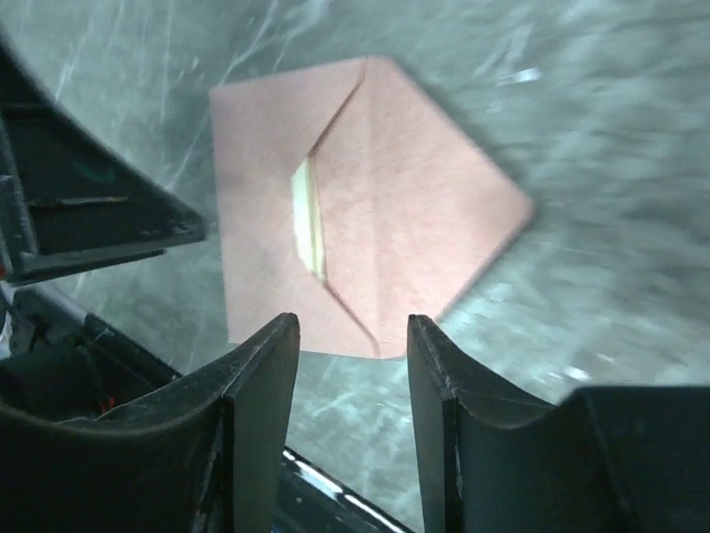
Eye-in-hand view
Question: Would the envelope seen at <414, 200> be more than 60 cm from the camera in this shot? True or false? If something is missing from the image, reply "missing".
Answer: false

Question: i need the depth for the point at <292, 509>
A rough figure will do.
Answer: 32 cm

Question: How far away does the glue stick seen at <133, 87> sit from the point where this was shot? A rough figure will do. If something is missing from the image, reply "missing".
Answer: missing

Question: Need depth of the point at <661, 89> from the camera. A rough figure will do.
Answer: 20 cm

